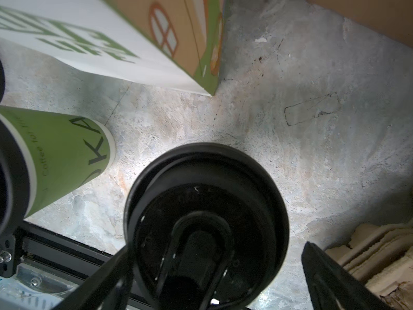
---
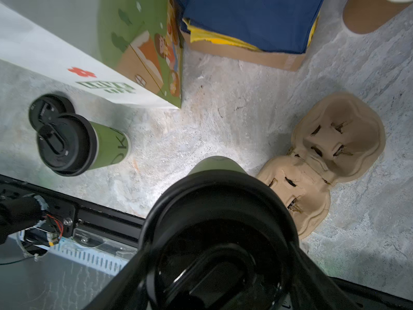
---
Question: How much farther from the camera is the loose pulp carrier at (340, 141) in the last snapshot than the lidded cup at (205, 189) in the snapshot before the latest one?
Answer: 20.7 cm

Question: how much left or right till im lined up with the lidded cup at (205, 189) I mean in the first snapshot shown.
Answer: left: 0.5 cm

